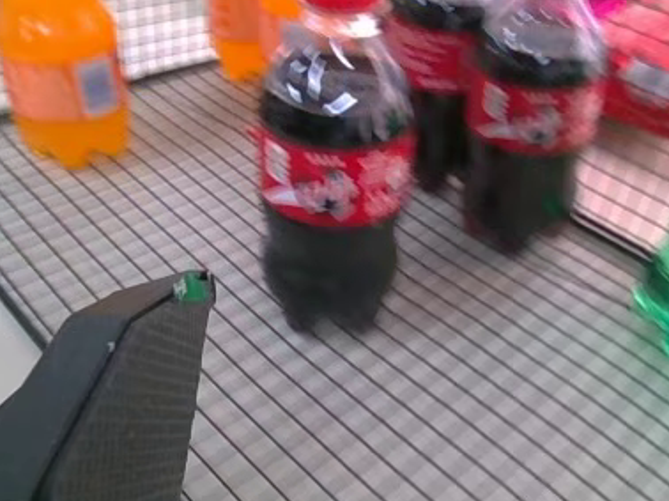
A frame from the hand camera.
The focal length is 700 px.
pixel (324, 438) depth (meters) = 0.280
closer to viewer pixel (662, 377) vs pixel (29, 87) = pixel (662, 377)
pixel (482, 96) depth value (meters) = 0.314
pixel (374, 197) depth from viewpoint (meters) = 0.271
